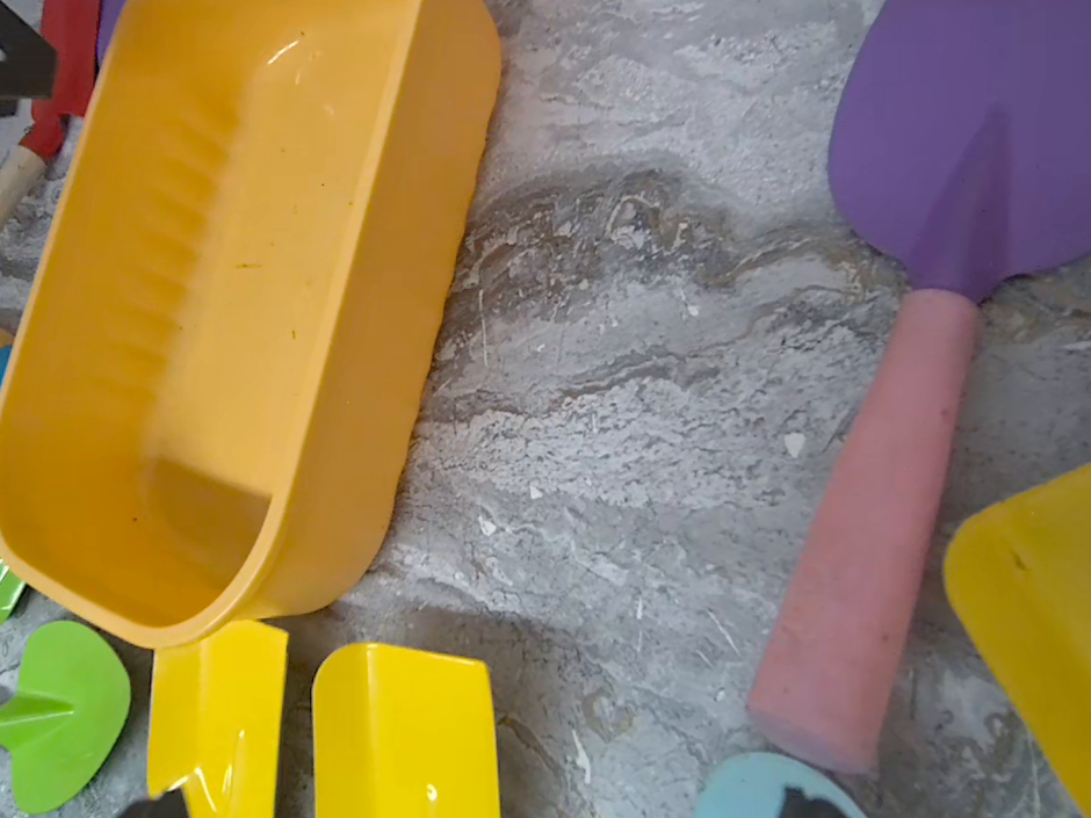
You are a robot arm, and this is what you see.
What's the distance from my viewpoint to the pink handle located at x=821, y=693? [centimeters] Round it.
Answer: About 16 cm
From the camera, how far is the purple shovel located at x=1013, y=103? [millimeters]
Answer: About 191 mm
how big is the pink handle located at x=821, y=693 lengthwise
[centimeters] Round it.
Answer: About 11 cm
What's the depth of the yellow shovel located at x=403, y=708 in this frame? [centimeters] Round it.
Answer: About 23 cm
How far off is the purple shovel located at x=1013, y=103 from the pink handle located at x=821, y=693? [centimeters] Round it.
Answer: About 14 cm
